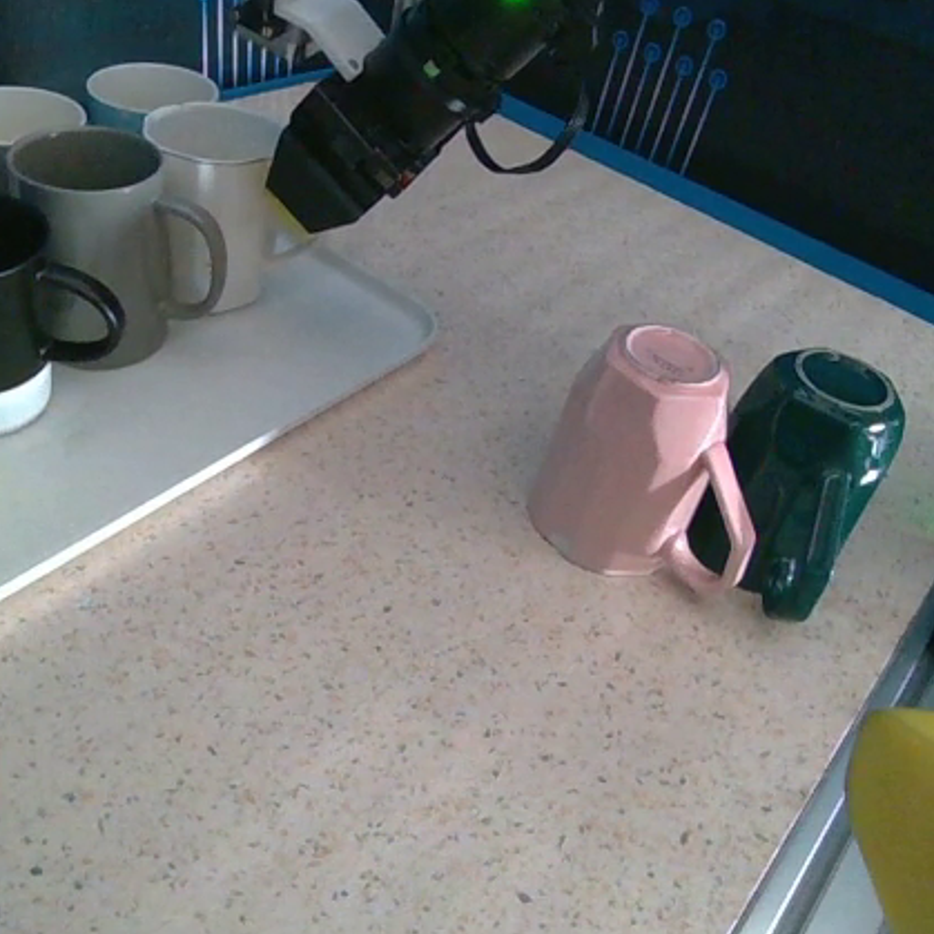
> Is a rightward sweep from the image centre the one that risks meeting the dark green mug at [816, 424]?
Yes.
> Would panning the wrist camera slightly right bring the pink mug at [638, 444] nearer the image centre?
Yes.
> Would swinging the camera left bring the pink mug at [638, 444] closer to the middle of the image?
No.
